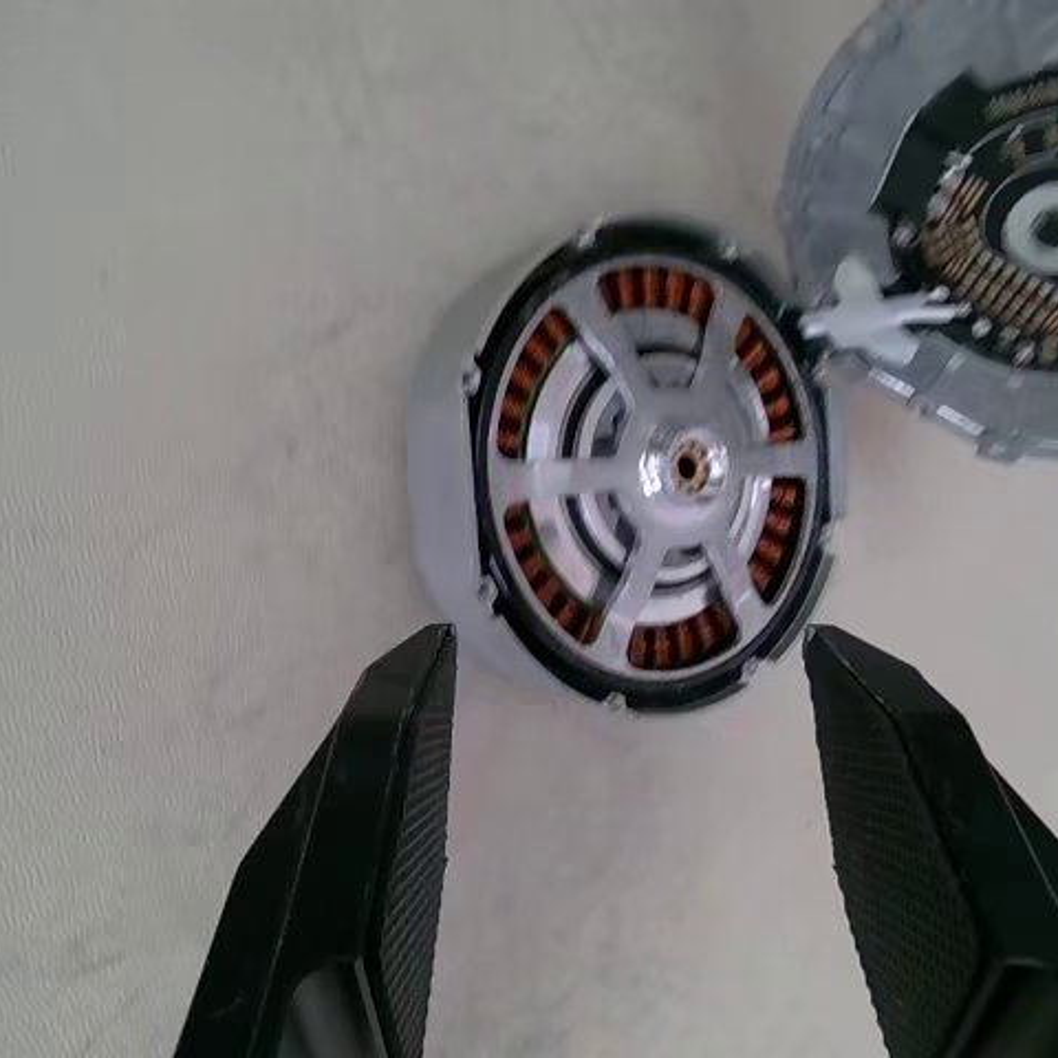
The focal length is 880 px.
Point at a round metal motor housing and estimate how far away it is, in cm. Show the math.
Pixel: (624, 479)
Edge pixels: (622, 219), (622, 704)
Size in pixels = 704 - 219 = 485 px
Actual size ≈ 8.5 cm
Depth = focal length * actual size / size in pixels = 880 * 8.5 / 485 = 15.4 cm
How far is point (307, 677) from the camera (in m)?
0.154
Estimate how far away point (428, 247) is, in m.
0.164
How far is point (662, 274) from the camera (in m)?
0.158
